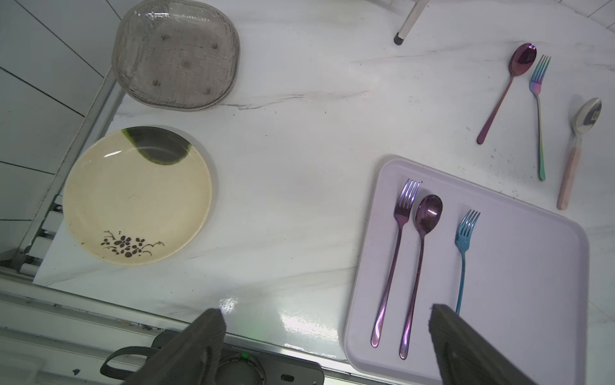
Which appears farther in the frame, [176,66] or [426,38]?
[426,38]

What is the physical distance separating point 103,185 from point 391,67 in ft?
1.38

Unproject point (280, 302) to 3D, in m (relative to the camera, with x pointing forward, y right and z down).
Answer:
(0.272, -0.041, 0.130)

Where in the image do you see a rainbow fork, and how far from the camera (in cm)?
(538,124), 38.0 cm

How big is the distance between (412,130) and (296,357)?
13.25 inches

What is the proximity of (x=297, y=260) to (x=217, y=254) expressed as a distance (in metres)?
0.10

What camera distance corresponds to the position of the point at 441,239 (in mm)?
320

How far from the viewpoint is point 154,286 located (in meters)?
0.25

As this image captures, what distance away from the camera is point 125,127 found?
269mm

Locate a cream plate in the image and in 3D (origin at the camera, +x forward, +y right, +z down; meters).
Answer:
(139, 197), at (0.257, -0.209, 0.006)

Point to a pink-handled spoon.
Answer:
[574, 156]

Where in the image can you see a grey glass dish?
(176, 54)

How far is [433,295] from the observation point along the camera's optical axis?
307 mm

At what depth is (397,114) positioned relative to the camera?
33.6 cm

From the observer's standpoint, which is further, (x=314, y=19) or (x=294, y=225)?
(x=314, y=19)

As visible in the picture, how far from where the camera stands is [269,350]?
25.0cm

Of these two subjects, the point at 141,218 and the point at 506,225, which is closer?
the point at 141,218

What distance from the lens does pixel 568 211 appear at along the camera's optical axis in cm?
36.9

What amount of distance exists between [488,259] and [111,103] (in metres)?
0.58

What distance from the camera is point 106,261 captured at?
23.0 centimetres

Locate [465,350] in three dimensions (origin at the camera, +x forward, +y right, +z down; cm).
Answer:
(6.5, 4.6, 4.5)
